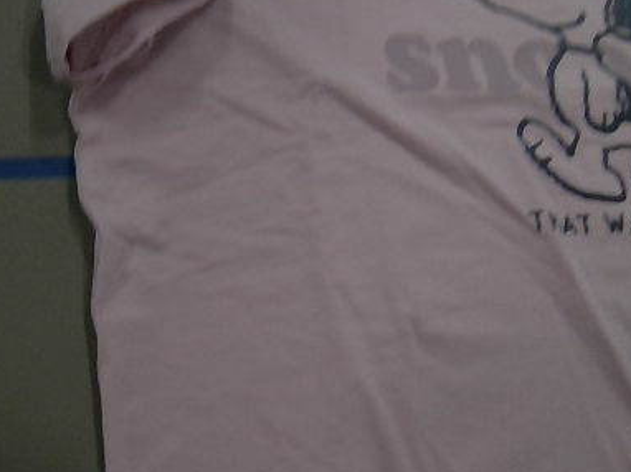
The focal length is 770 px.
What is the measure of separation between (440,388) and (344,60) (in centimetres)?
15.8

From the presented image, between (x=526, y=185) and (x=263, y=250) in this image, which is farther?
(x=526, y=185)

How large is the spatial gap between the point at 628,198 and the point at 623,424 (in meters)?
0.110

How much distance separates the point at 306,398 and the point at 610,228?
6.70 inches

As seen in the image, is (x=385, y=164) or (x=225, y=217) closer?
(x=225, y=217)

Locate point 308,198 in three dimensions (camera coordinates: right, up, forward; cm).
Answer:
(-0.3, 1.6, 33.2)

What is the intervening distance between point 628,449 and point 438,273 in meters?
0.108

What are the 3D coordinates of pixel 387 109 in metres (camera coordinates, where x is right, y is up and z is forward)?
(0.033, 0.058, 0.365)

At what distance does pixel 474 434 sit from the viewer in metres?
0.313

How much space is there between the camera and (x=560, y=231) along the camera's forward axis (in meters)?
0.363

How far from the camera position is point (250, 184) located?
0.331 meters

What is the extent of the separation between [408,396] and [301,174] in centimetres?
10.5

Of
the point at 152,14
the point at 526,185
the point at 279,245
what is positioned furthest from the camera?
the point at 526,185

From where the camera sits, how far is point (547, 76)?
398mm

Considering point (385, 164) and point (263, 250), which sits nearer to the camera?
point (263, 250)

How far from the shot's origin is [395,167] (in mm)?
353

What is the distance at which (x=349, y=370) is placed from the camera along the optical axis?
30.8 cm

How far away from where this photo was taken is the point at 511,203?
361 millimetres

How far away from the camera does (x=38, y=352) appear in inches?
11.06

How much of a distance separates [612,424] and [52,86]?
278 millimetres

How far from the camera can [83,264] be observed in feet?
0.981

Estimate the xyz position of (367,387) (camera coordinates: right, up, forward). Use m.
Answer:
(0.021, -0.061, 0.308)

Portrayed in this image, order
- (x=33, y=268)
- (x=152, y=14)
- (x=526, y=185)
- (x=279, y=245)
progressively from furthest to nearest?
(x=526, y=185) → (x=152, y=14) → (x=279, y=245) → (x=33, y=268)
